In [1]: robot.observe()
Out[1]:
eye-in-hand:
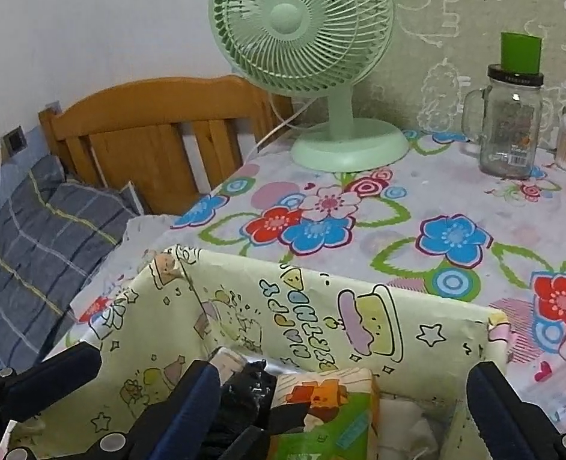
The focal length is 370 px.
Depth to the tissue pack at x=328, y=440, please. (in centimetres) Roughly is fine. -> It's 14 cm away.
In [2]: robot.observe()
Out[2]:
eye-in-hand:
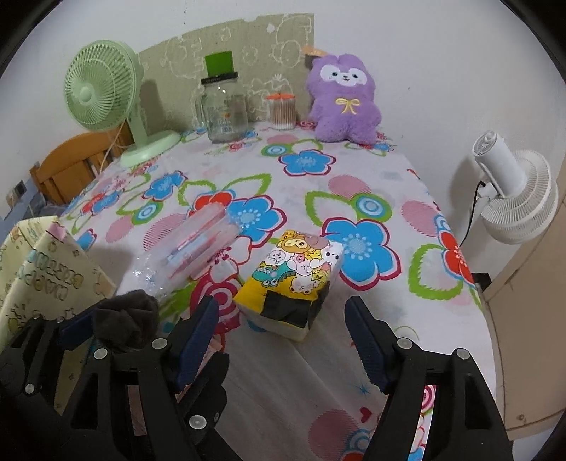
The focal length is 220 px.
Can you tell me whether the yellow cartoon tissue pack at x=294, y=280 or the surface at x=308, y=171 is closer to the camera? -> The yellow cartoon tissue pack at x=294, y=280, I think.
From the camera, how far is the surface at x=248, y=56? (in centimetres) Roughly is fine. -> I'd estimate 36 cm.
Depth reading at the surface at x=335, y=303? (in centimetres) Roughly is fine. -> It's roughly 15 cm from the lens.
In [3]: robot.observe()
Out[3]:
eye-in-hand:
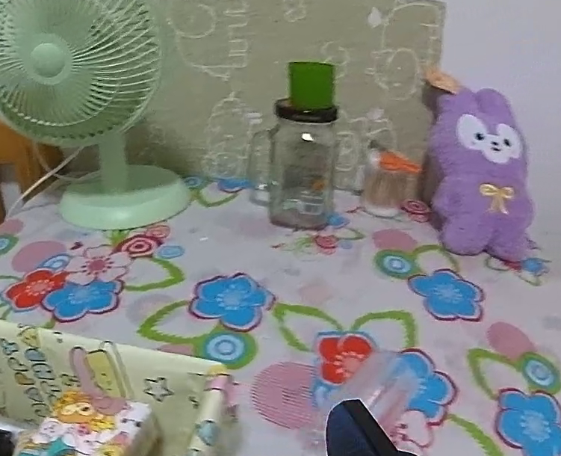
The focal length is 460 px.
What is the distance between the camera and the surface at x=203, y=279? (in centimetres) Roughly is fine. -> 43 cm from the camera.
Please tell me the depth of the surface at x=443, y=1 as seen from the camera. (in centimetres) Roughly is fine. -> Roughly 54 cm.
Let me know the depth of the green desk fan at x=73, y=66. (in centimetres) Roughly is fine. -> Its depth is about 38 cm.
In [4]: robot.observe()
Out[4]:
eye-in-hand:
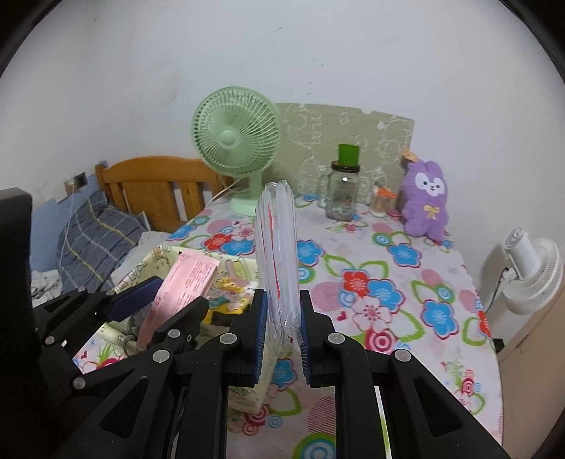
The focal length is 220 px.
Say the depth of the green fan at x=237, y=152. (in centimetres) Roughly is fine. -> Close to 43 cm.
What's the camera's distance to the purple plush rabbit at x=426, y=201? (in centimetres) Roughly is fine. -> About 44 cm.
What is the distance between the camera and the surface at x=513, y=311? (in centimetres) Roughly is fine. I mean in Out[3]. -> 43 cm.
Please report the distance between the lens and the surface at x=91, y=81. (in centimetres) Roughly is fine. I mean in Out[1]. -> About 88 cm.
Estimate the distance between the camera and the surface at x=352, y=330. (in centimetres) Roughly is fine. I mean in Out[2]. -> Around 10 cm.
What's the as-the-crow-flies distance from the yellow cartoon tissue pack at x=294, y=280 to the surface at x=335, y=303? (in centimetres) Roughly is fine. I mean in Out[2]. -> About 4 cm.
